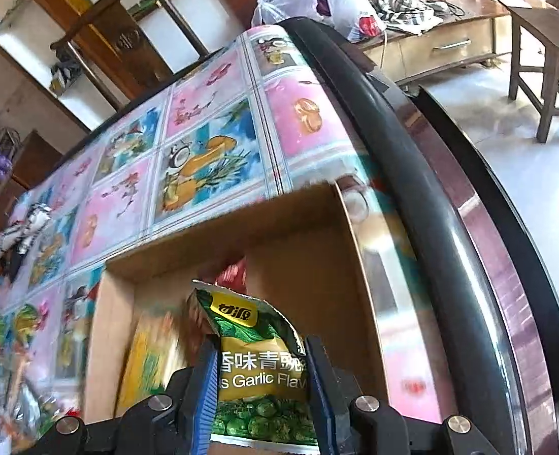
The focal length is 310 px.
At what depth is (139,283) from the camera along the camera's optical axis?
258 millimetres

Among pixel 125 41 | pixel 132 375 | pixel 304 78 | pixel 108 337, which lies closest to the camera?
pixel 132 375

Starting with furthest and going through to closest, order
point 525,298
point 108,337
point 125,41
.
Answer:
point 125,41, point 108,337, point 525,298

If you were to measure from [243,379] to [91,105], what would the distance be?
65.74 inches

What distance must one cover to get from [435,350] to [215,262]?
0.165 m

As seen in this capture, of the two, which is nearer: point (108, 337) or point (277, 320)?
point (277, 320)

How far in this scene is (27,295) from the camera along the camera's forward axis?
362 mm

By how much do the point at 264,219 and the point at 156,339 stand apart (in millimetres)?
111

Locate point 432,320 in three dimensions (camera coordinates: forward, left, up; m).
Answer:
(0.156, -0.088, -0.050)

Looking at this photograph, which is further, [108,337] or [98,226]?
[98,226]

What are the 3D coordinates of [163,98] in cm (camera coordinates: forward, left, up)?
(47.0, 18.9, 22.1)

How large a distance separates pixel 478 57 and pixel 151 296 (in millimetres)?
1725

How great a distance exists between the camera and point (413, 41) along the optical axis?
1086mm

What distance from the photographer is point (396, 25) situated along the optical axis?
1.036m

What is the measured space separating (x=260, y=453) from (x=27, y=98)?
75.72 inches

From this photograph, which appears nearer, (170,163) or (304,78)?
(304,78)

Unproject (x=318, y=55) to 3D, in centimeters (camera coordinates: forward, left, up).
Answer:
(34.1, -5.0, 21.2)

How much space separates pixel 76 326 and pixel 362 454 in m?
0.325

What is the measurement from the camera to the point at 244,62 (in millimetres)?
383

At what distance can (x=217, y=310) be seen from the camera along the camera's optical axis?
11.6 centimetres

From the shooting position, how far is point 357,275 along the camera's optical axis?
6.78 inches

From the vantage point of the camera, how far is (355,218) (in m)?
0.206

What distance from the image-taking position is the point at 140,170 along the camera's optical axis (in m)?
0.371
